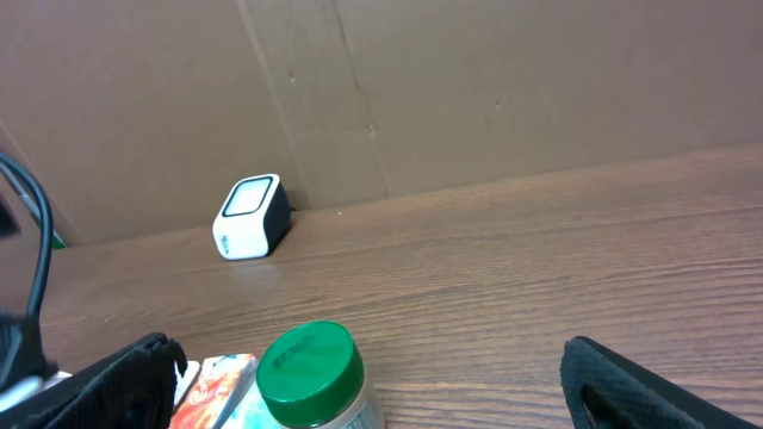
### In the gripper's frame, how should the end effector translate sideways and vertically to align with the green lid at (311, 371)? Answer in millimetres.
Move 41 millimetres left and 115 millimetres down.

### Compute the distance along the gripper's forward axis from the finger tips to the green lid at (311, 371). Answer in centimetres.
10.3 centimetres in the pointing direction.

